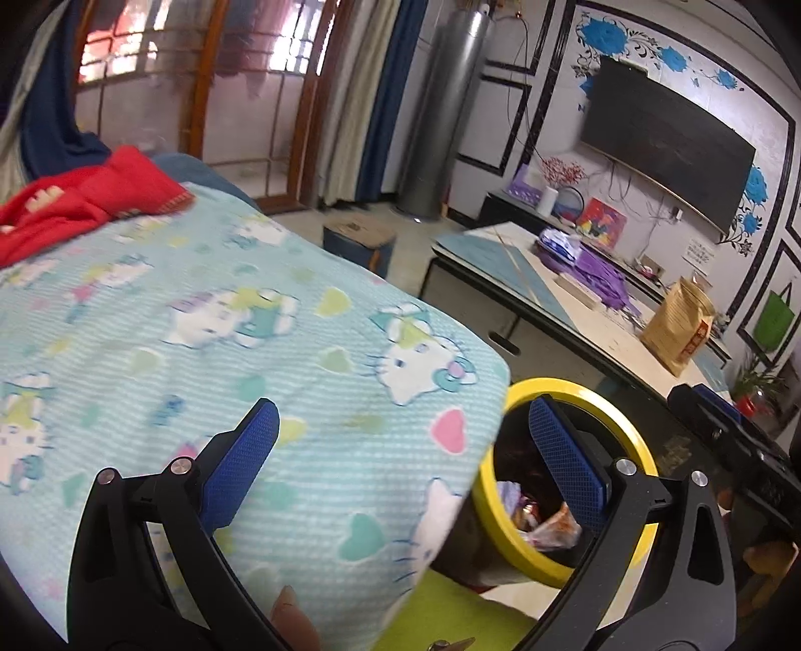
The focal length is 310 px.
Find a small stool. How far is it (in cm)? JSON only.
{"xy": [357, 238], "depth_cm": 124.9}
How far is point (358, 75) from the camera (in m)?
1.48
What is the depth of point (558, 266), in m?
0.95
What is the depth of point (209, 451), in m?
0.07
